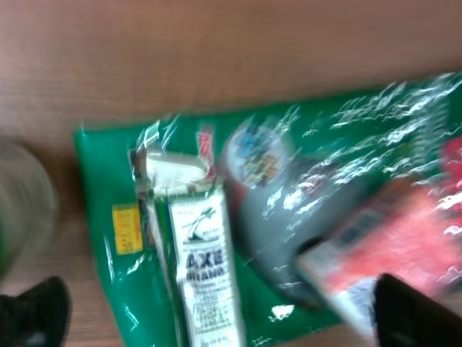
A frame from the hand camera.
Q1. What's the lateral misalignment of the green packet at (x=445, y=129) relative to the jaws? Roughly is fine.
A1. 13 centimetres right.

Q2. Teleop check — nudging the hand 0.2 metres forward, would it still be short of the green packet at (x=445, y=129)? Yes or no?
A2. No.

